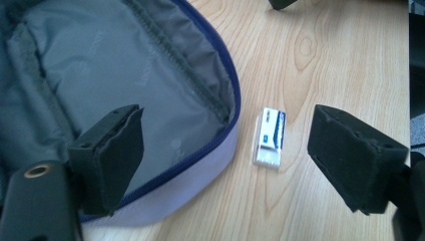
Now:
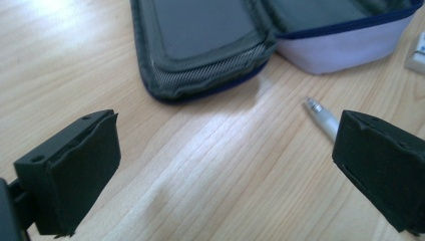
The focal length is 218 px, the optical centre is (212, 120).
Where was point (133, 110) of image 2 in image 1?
out of view
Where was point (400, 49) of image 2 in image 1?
[247, 133]
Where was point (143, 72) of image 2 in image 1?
out of view
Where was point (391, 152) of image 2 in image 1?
on the gripper
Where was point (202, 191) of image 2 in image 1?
out of view
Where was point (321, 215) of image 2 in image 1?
out of view
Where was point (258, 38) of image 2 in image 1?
out of view
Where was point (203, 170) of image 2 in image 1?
out of view
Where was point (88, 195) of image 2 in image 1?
on the gripper
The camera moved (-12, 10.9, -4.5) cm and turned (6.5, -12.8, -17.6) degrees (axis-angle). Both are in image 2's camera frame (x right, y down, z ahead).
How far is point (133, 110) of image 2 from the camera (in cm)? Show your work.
Match in image 1: out of view, so can't triangulate
Depth by eye ≈ 16.1 cm
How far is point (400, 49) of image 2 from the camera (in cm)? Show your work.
Match in image 1: (247, 133)
Lens distortion: small
Without the rotation = (247, 133) rotated by (-6.5, 12.8, 17.6) degrees = (290, 178)
Shift in y = 178 − 49 = 129 px
Pixels from centre = 178 − 120 = 58 px
Depth = (focal length × move down − pixels from centre × move ahead) ÷ shift = (218 × 10.9 − 58 × (-4.5)) ÷ 129 = (2376.2 − (-261)) ÷ 129 = 2637.2 ÷ 129 = 20.4 cm
